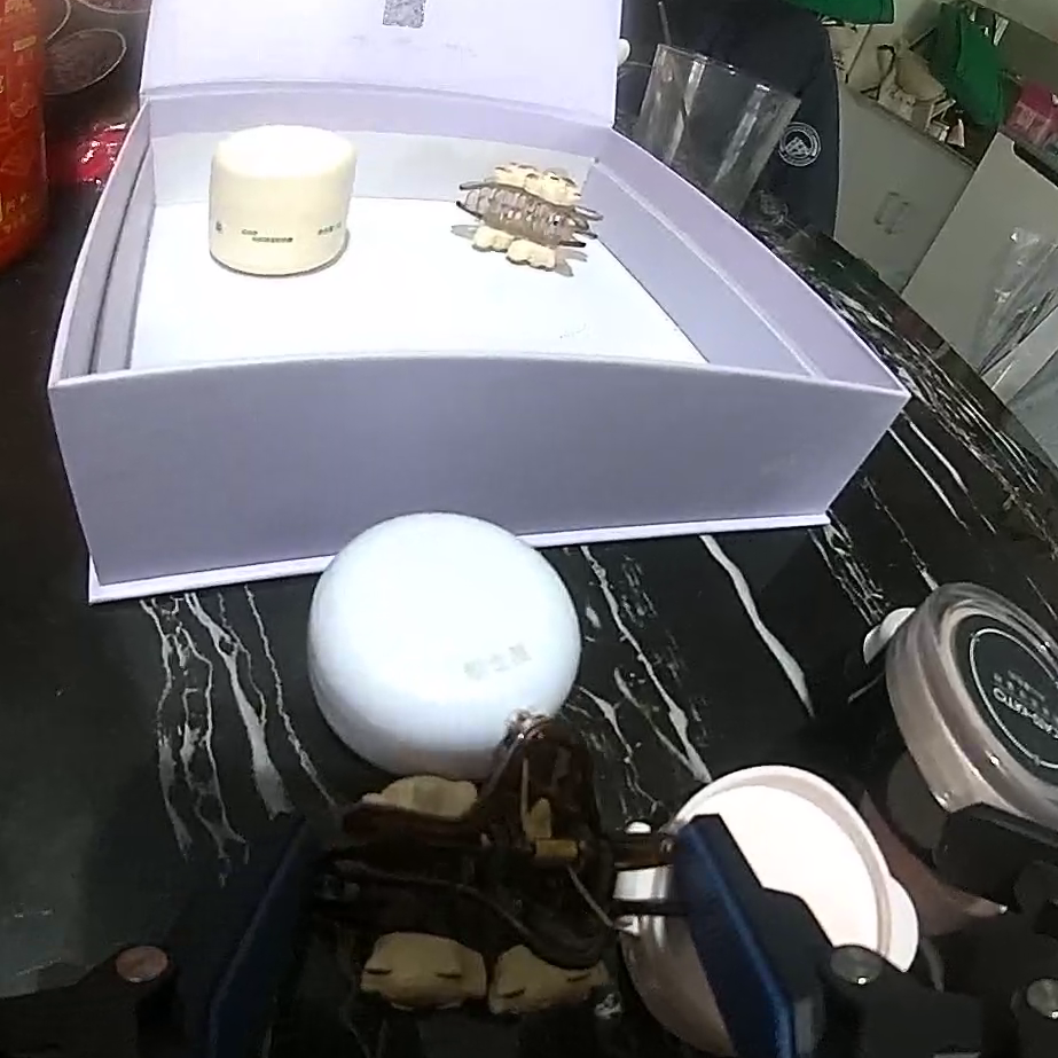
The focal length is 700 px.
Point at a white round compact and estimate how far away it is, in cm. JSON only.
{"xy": [443, 627], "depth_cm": 11.7}
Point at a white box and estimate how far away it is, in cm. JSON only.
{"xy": [659, 389], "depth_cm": 14.7}
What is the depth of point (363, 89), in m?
0.235
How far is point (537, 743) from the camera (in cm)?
11.2
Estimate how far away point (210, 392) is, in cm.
11.1
